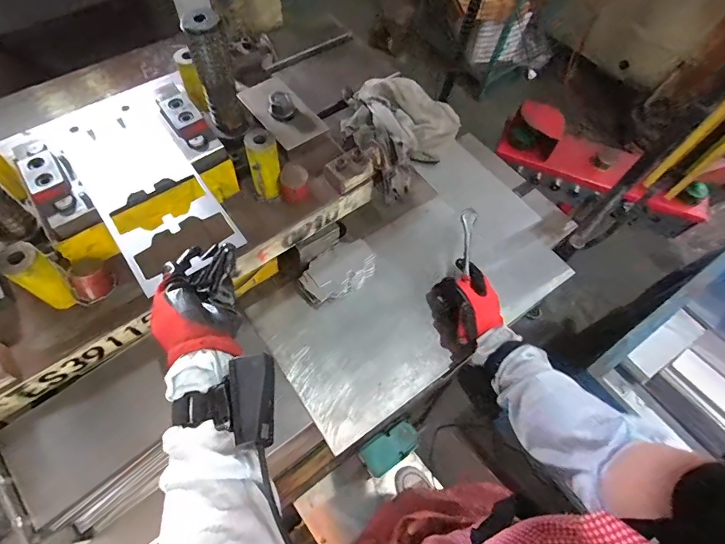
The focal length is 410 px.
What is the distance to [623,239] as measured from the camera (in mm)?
1417

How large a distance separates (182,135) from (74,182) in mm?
140

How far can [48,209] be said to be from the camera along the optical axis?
0.462 meters

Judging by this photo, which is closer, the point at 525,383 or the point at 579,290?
the point at 525,383

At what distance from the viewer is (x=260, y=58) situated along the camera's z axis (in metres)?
0.709

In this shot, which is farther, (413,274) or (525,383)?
(413,274)

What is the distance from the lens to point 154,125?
52.8 centimetres

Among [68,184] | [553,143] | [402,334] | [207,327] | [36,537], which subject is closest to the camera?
[207,327]

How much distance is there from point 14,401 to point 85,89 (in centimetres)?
104.1

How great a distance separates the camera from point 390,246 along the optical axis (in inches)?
27.65

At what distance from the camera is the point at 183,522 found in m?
0.282

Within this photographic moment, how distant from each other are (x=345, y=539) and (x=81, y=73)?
159.6cm

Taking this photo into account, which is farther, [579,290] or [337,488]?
[579,290]

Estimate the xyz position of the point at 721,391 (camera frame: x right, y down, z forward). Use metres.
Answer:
(1.093, 0.365, 1.315)

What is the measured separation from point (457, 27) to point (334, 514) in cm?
245.7

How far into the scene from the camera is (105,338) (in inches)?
19.22

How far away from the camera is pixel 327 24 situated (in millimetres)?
1144

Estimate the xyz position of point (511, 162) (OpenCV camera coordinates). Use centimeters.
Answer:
(43.8, -32.6, 124.1)

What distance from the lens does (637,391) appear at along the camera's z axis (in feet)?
4.434

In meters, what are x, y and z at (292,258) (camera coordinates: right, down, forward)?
(-0.120, -0.023, 0.688)

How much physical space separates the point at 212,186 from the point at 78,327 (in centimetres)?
24.2

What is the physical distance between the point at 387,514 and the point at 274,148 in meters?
0.681

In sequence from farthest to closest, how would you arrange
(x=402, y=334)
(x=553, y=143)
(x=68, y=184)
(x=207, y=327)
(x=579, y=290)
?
1. (x=579, y=290)
2. (x=553, y=143)
3. (x=402, y=334)
4. (x=68, y=184)
5. (x=207, y=327)
